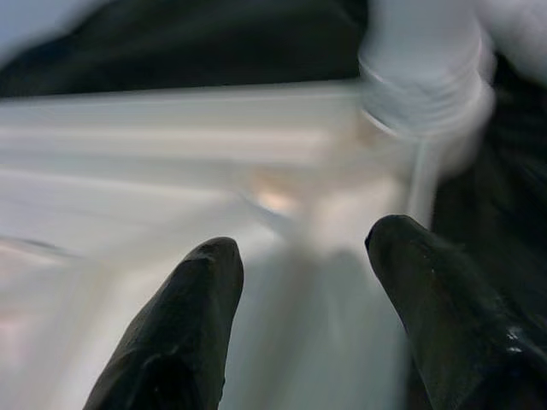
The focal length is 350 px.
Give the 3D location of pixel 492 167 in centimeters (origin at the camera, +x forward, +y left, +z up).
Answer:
(16.4, -10.1, 1.7)

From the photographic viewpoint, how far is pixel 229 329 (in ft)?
0.271

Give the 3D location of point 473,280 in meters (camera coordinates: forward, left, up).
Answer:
(0.065, -0.037, -0.014)

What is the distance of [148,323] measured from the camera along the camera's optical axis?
6.3cm

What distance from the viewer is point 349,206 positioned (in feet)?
0.535

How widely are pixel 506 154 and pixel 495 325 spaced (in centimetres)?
13.8

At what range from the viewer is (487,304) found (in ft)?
0.199

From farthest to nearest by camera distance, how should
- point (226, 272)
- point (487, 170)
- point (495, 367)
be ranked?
point (487, 170) → point (226, 272) → point (495, 367)

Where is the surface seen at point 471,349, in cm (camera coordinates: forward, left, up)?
(5.8, -3.2, -2.5)

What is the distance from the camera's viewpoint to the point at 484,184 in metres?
0.161

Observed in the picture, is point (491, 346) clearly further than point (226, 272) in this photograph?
No

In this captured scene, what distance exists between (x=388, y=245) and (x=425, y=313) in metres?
0.024

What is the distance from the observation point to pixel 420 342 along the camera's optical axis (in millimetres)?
73

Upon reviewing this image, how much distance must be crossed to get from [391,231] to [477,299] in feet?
0.106

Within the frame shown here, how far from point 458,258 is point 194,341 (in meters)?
0.055

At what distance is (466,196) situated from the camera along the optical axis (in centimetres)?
16.0

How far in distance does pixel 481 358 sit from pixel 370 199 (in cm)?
11.2

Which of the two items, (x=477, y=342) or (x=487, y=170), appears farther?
(x=487, y=170)

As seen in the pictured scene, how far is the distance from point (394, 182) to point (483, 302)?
0.110m

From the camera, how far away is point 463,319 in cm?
6.1

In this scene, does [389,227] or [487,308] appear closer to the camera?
[487,308]

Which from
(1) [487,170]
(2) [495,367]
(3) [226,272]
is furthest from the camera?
(1) [487,170]

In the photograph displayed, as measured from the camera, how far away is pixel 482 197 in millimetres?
159
